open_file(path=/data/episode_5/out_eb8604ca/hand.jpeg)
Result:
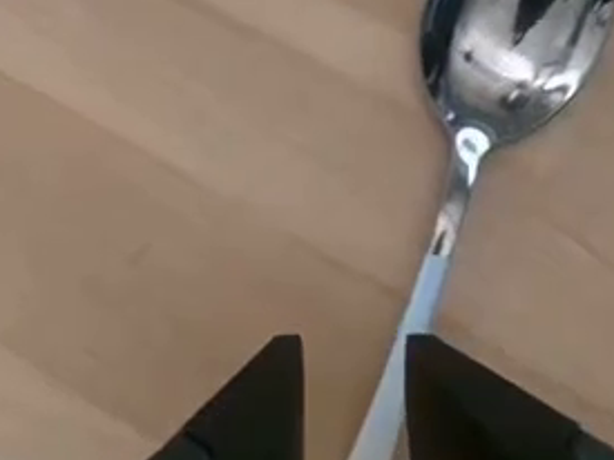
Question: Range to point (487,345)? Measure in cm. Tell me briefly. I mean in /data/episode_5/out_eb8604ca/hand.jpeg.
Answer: Seen from the camera, point (487,345) lies at a depth of 13.9 cm.

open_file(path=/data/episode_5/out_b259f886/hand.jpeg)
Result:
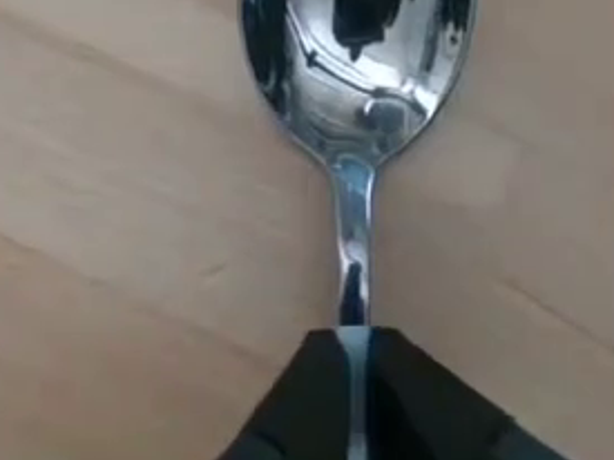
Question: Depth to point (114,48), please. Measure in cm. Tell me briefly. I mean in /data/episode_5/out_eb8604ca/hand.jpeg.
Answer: Point (114,48) is at a depth of 14.8 cm.

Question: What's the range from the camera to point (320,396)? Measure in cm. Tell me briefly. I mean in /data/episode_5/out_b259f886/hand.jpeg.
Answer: The distance between the lens and point (320,396) is 8.0 cm.

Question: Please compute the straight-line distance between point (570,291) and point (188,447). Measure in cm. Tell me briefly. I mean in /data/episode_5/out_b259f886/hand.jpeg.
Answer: The estimated distance from point (188,447) to point (570,291) is 5.9 cm.

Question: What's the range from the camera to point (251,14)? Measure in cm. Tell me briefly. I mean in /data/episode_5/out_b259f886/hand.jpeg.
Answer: Point (251,14) has a depth from the camera of 9.9 cm.

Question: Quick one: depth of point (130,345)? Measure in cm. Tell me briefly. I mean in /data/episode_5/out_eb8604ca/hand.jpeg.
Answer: From where the picture was taken, point (130,345) is about 14.1 cm away.

